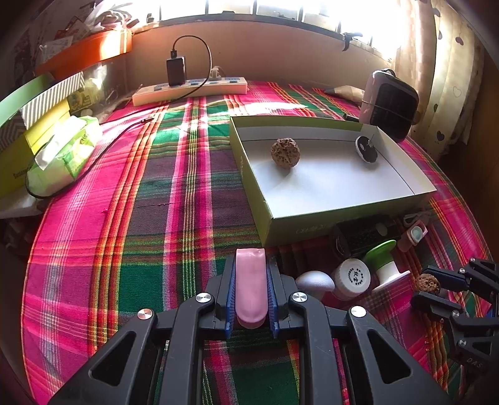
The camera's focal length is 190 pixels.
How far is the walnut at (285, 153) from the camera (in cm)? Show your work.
Actual size ≈ 3.1 cm
Endpoints: (278, 139), (292, 167)
Apparent size = √((292 - 278)² + (167 - 139)²) = 31 px
Distance from the camera = focal length · actual size / apparent size = 190 · 3.1 / 31 = 19.0 cm
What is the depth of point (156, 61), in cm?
38.4
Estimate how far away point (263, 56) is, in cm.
43.4
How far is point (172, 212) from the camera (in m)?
0.155
